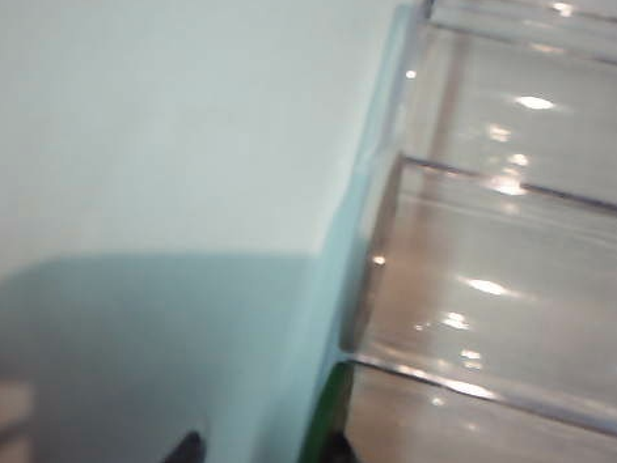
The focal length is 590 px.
Camera distance of the point at 447,188, in inches? around 5.2 inches
what is distance between the point at 364,419 and the point at 429,272
(Unit: inches) around 1.3 inches
What depth would a depth sensor at the camera report for the point at 448,403, in inches? around 4.8 inches
please estimate depth for the point at 304,402
(Unit: inches) around 5.0 inches
